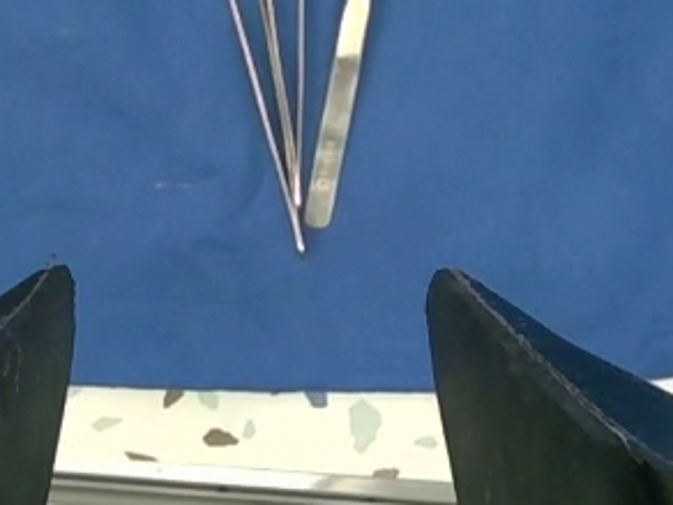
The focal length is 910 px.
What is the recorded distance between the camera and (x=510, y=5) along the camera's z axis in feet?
1.055

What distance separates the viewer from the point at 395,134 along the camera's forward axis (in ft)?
1.086

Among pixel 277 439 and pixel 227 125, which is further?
pixel 277 439

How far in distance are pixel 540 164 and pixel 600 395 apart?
24.9cm

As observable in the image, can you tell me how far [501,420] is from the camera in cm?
10.9

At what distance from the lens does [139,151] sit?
32.8cm

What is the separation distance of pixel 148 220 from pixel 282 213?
50 millimetres

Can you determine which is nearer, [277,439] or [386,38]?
[386,38]

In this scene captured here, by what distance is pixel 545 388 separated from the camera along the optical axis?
3.80 inches

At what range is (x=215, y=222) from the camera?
1.102 feet

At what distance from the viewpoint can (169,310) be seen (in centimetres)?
34.4

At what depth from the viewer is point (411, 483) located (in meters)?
0.371

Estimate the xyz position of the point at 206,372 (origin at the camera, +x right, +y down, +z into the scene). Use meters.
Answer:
(-0.051, 0.046, 0.350)

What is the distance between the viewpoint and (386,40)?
12.70 inches

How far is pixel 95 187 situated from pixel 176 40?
0.205ft

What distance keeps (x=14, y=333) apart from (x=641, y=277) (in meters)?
0.278

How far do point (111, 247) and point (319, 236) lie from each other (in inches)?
3.07

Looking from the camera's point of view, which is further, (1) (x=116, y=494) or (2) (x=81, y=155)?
(1) (x=116, y=494)

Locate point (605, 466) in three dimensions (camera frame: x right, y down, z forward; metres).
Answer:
(0.022, 0.018, 0.079)

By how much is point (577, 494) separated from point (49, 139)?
0.917 feet

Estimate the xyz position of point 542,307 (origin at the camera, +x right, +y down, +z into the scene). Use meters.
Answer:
(0.076, 0.020, 0.347)
